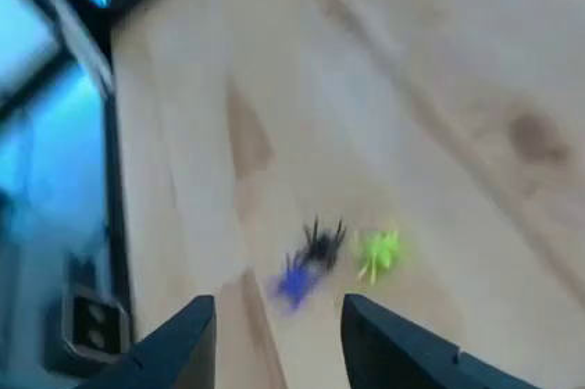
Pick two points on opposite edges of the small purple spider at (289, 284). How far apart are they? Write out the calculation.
True size: about 2.3 cm
Edges: (280, 296), (306, 264)
Size in pixels = sqrt((306 - 280)^2 + (296 - 264)^2) = 41 px
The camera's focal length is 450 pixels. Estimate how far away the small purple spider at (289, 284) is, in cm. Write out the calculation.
Depth = focal length * true size / size in pixels = 450 * 2.3 / 41 = 25.2 cm
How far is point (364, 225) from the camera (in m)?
0.240
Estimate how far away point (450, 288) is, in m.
0.201
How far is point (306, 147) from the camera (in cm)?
29.1
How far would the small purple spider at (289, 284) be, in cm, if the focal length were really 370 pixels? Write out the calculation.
Depth = focal length * true size / size in pixels = 370 * 2.3 / 41 = 20.8 cm
